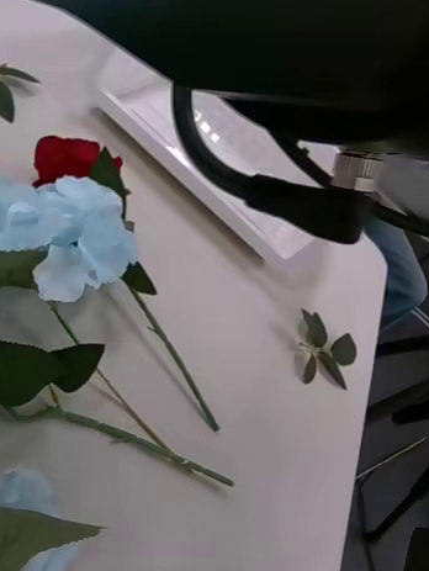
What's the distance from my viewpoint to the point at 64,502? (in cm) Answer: 32.0 centimeters
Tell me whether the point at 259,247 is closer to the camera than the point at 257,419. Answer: No
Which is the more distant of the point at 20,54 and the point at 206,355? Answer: The point at 20,54
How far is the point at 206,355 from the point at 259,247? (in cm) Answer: 19.7 centimeters
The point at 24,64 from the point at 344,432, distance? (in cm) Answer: 58.7 centimeters
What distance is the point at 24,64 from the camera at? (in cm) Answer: 58.8 centimeters
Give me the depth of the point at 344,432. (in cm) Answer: 56.7 centimeters
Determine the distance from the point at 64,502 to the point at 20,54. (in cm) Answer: 53.1 centimeters
